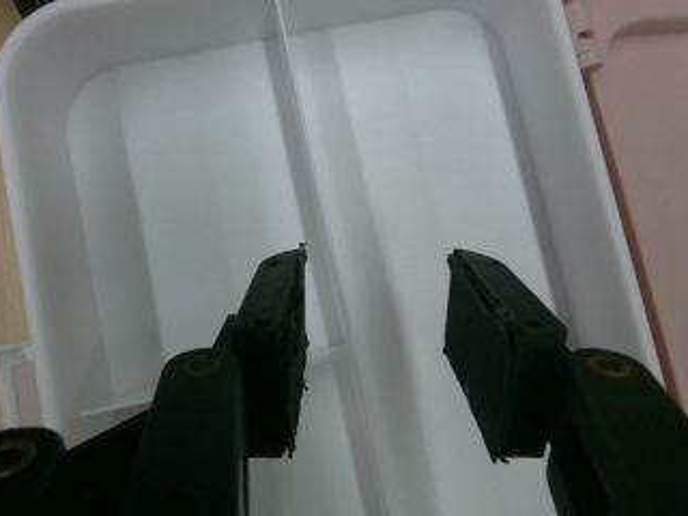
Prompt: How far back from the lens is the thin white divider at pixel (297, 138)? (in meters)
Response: 0.171 meters

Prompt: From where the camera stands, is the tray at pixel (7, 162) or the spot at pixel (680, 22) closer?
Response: the tray at pixel (7, 162)

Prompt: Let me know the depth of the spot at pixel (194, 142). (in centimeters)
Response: 16.5 centimeters

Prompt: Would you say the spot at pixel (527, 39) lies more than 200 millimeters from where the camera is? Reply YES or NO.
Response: NO

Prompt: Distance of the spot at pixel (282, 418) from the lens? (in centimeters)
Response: 7.7 centimeters

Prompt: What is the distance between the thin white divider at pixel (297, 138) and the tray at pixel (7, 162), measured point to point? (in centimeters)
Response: 8.9 centimeters

